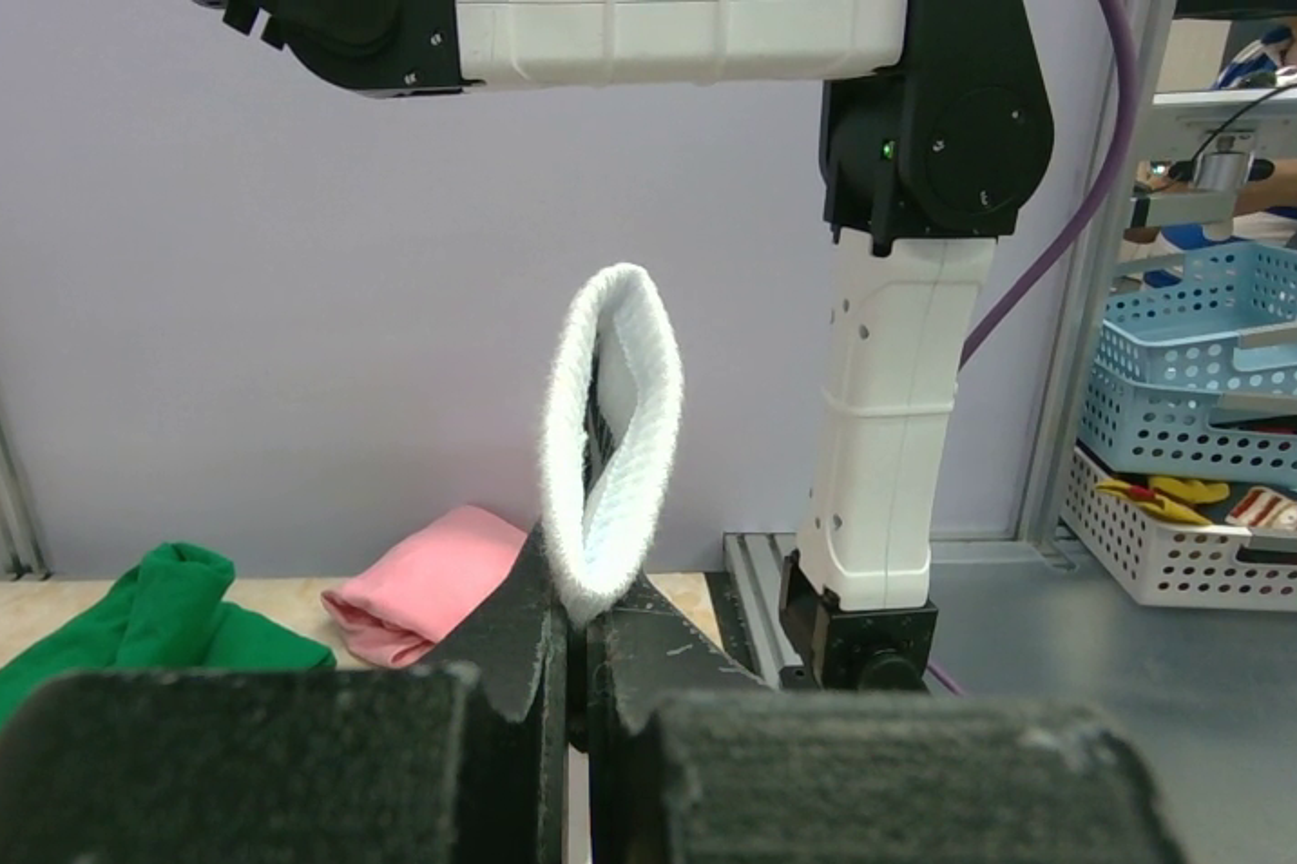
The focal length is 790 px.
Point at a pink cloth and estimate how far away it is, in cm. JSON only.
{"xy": [410, 598], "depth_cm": 62.5}
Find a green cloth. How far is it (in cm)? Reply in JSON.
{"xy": [163, 624], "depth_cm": 53.2}
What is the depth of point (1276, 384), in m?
0.618
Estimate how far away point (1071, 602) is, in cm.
67.0
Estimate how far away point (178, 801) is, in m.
0.030
